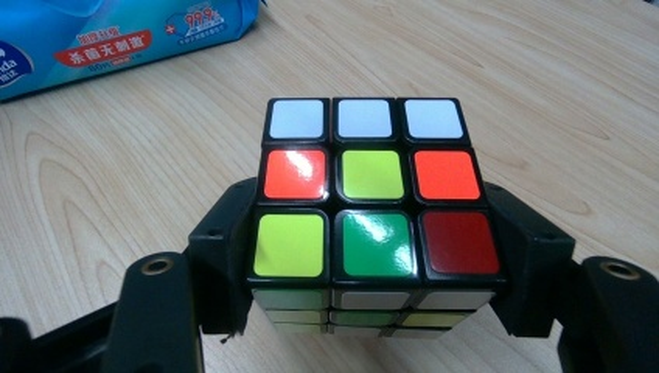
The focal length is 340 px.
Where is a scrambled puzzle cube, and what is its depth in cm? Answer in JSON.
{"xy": [373, 264], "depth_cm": 7.6}
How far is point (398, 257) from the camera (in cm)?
7.7
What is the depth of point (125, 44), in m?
0.233
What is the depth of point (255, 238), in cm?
8.0
